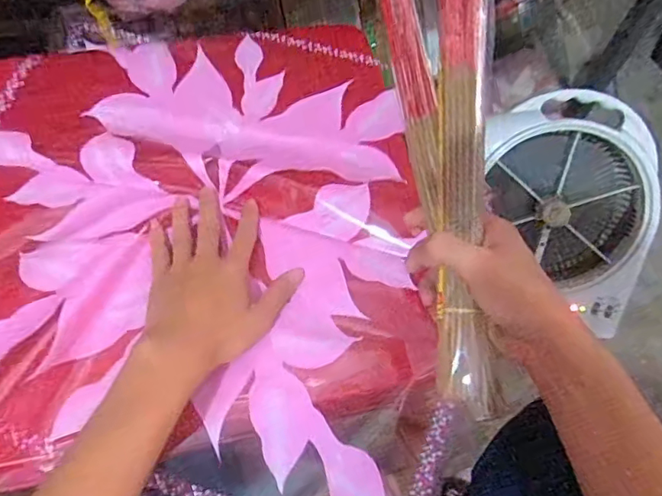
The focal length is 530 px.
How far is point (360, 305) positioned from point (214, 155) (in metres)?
0.20

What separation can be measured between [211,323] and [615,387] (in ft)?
0.95

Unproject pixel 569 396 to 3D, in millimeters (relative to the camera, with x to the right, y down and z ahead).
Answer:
(163, 103, 355)

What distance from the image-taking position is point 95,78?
57.5cm

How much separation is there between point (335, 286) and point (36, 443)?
0.27 meters

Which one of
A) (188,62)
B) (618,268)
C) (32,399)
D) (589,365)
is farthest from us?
(618,268)

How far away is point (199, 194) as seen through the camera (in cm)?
51.8

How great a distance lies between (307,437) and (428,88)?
11.58 inches

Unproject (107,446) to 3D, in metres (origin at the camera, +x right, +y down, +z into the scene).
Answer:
(-0.141, 0.125, 0.319)

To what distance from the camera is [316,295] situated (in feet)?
1.55

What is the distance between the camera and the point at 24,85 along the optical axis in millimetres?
566

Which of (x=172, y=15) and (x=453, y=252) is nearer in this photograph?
(x=453, y=252)

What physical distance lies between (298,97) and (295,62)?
1.83 inches

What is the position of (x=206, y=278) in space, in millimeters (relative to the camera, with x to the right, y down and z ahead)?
(-102, 27, 430)

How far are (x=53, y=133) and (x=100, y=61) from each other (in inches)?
4.24

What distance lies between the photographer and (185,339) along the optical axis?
15.20 inches

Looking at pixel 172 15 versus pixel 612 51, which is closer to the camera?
pixel 172 15

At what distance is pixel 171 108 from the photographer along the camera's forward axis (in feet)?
1.86

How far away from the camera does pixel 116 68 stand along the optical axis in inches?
23.00

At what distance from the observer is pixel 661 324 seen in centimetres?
109.2

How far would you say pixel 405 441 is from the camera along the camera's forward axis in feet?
1.36

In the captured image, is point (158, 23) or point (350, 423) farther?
point (158, 23)

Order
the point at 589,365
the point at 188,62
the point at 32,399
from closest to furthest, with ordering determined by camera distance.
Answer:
the point at 589,365, the point at 32,399, the point at 188,62
